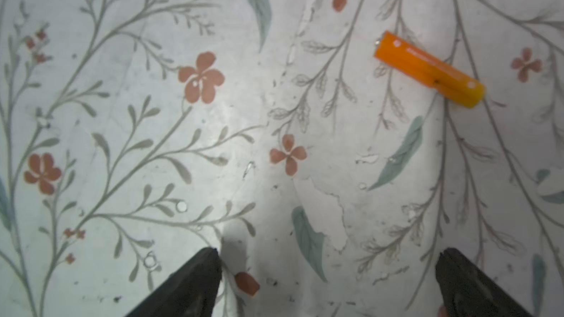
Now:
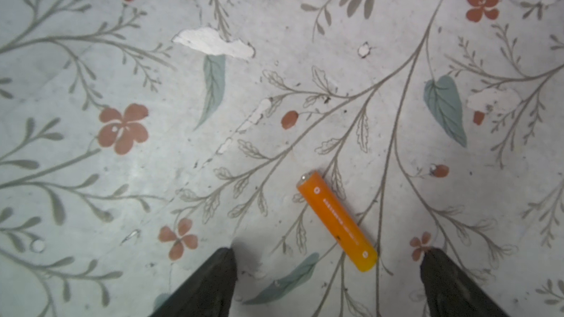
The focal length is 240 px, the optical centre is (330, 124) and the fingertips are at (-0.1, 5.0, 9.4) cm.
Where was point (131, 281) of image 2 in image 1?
[265, 207]
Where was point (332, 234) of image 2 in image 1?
[428, 85]
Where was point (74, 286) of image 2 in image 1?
[222, 228]
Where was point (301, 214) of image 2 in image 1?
[388, 86]
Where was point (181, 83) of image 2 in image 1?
[230, 16]
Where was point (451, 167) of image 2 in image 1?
out of view
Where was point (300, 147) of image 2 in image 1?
[360, 22]
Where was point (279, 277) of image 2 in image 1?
[392, 153]
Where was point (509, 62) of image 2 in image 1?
out of view
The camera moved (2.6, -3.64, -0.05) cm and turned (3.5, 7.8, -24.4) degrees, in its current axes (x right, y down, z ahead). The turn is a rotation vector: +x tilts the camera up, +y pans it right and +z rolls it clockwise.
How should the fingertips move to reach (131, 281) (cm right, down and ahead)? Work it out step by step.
Same point in image 1: (265, 207)
Lens distortion: small
Without the rotation = (265, 207) rotated by (-3.5, -7.8, 24.4) degrees = (193, 184)
Parallax in y = 184 - 281 = -97 px
Pixels from centre = 184 - 124 = 60 px
Depth = (focal length × move down - pixels from centre × move ahead) / parallax = (240 × (-3.64) - 60 × (-0.05)) / (-97) = (-873.6 - (-3)) / (-97) = -870.6 / (-97) = 9.0 cm
Right of the camera ≈ -7.4 cm
Down from the camera ≈ 5.5 cm
Offset = (right, down, depth) - fingertips = (-7.4, 5.5, 9.0) - (-0.1, 5.0, 9.4) = (-7.3, 0.5, -0.4) cm
Between the fingers? no
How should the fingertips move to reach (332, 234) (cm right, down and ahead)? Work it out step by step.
Same point in image 1: (428, 85)
Lens distortion: small, but non-square pixels can throw off triangulation
Estimated depth ≈ 9.7 cm
Right of the camera ≈ 0.1 cm
Down from the camera ≈ 4.1 cm
Offset = (right, down, depth) - fingertips = (0.1, 4.1, 9.7) - (-0.1, 5.0, 9.4) = (0.2, -0.9, 0.3) cm
Between the fingers? maybe
